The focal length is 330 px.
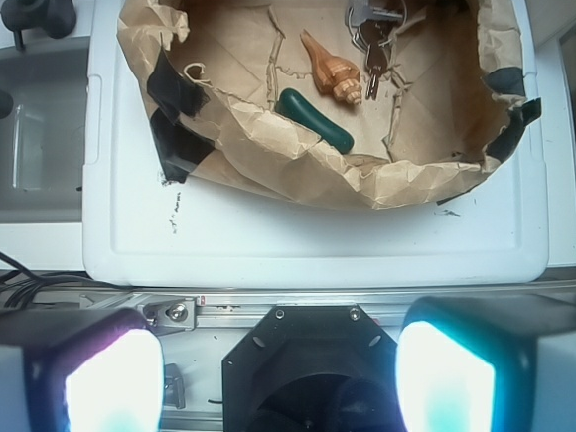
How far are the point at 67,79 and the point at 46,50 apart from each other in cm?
4.0

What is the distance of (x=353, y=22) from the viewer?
0.288 meters

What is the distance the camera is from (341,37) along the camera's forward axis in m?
0.289

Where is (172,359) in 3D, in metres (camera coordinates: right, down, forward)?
(-0.099, 0.123, 0.272)

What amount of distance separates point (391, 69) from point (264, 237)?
0.186m

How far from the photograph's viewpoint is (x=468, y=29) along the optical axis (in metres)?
0.270

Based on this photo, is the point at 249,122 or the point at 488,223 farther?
the point at 488,223

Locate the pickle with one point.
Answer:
[315,120]

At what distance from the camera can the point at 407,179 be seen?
19.1cm

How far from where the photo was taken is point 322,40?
0.288 metres

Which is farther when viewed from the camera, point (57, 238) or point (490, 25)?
point (57, 238)

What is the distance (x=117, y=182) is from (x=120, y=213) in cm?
2.7

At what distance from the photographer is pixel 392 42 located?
0.936 feet

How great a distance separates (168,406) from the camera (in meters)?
0.269

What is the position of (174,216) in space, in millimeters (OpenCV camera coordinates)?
(-98, 0, 278)

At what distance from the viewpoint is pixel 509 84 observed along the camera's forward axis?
182 mm

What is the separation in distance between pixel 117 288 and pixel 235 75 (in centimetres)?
21.5
